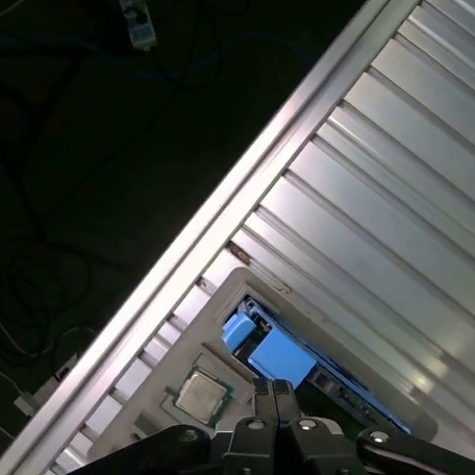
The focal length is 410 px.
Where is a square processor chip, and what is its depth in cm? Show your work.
Position in the image: (203, 394)
Edge pixels: (183, 385), (223, 409)
Span in the image = √((223 − 183)² + (409 − 385)²) = 47 px
Physical span ≈ 3.8 cm
Depth = focal length × physical span / span in the image = 410 × 3.8 / 47 = 33.1 cm
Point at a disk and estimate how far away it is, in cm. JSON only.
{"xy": [267, 351], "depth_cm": 19.4}
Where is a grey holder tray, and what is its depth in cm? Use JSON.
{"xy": [224, 298], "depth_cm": 34.3}
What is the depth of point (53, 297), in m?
1.18
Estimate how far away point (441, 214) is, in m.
0.36
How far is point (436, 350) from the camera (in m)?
0.35
